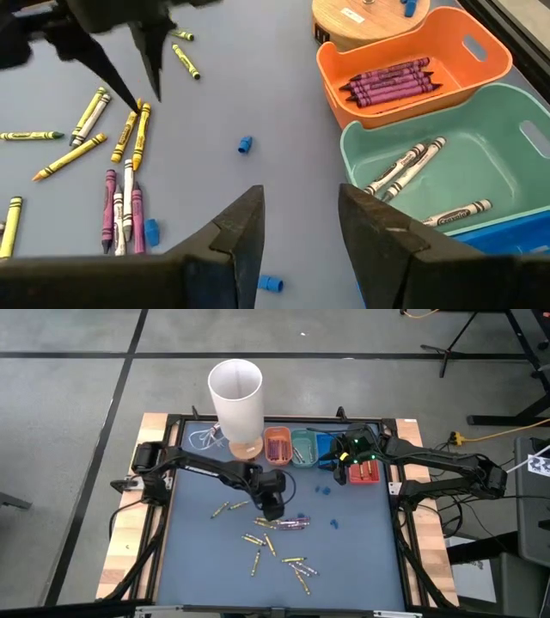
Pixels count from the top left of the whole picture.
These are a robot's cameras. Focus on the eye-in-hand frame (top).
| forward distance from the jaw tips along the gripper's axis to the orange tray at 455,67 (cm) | 21.1 |
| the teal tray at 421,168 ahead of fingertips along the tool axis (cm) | 13.9 |
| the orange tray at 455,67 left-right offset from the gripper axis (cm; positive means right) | 18.2 |
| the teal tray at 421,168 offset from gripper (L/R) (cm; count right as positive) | 12.5 |
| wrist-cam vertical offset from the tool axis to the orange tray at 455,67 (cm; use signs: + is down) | -3.7 |
